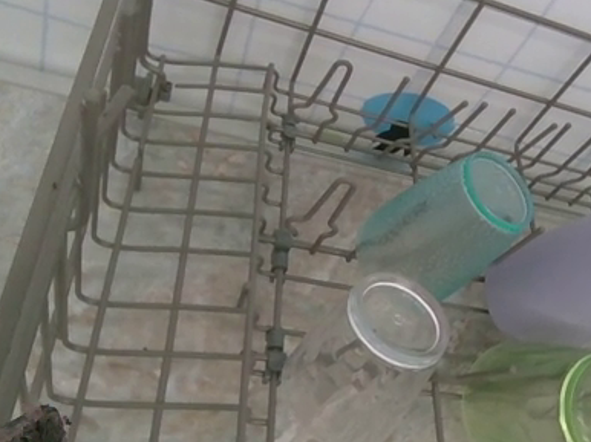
- Does the teal cup seen at x=450, y=227 appear to the left of the jaws?
A) No
B) Yes
- A) No
- In the camera view, which way is the light green cup seen at x=553, y=406 from the teal cup seen at x=450, y=227: left or right?
A) left
B) right
- B) right
- For reaching the light green cup seen at x=553, y=406, does the teal cup seen at x=450, y=227 go up or down in the picture?
A) down
B) up
- A) down
